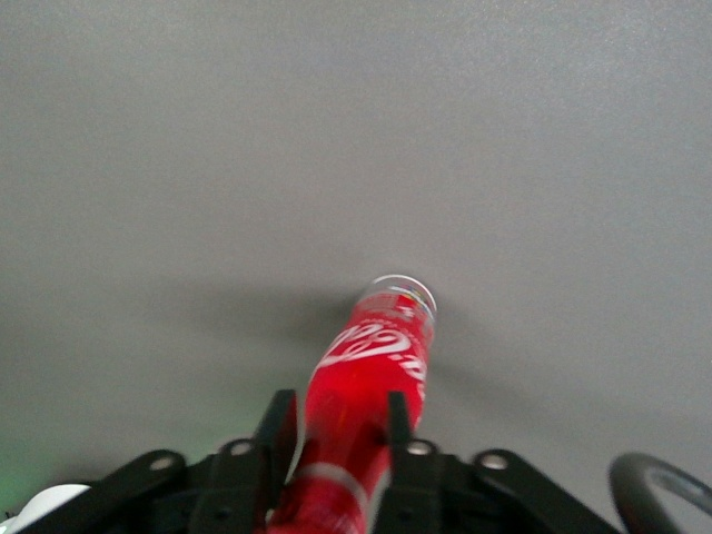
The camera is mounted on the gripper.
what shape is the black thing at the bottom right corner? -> a curved, hook-like loop
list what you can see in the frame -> red Coca-Cola container, black gripper fingers, black curved cable or tube, white object at bottom left, grey surface
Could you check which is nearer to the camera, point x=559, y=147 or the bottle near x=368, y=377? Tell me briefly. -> Going with the bottle near x=368, y=377.
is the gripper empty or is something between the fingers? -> There's a red Coca-Cola container between the fingers.
